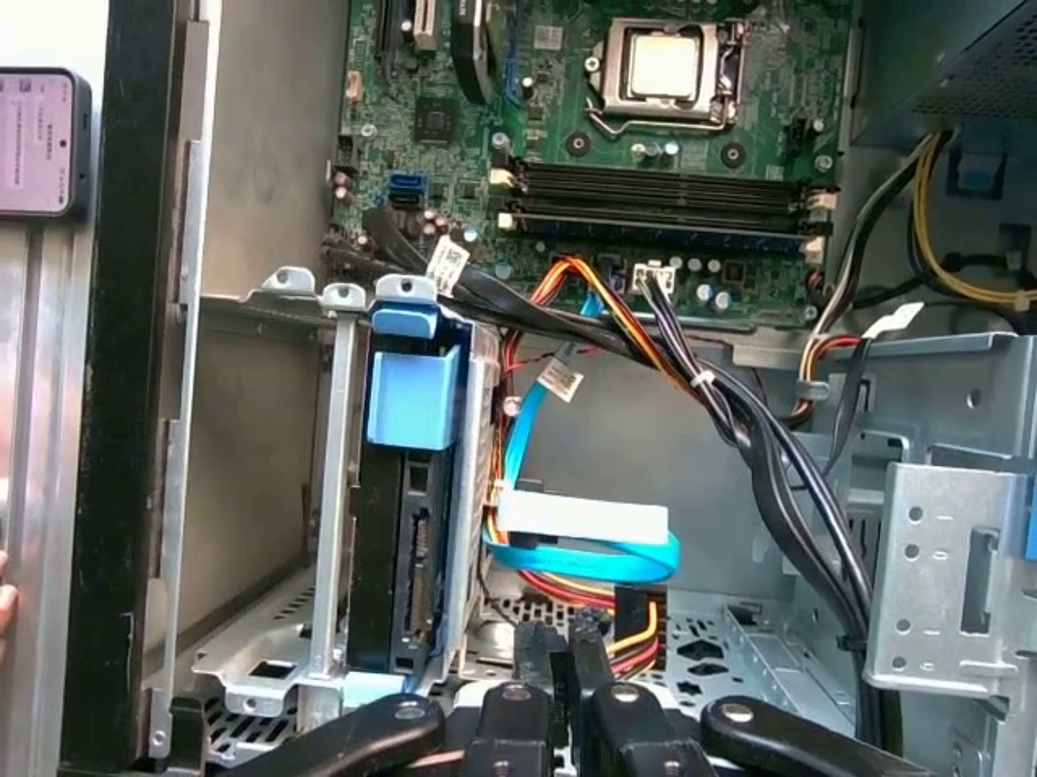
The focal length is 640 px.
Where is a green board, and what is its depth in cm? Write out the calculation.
Pixel: (794, 57)
Edge pixels: (343, 128), (837, 166)
Size in the image = √((837 − 343)² + (166 − 128)²) = 495 px
True size ≈ 24.2 cm
Distance from the camera = focal length × true size / size in the image = 640 × 24.2 / 495 = 31.3 cm
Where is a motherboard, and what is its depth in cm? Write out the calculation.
Pixel: (645, 138)
Edge pixels: (341, 127), (837, 167)
Size in the image = √((837 − 341)² + (167 − 127)²) = 498 px
True size ≈ 24.3 cm
Distance from the camera = focal length × true size / size in the image = 640 × 24.3 / 498 = 31.2 cm
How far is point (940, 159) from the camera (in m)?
0.31
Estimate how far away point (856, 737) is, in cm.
19.5
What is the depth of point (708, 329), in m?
0.32
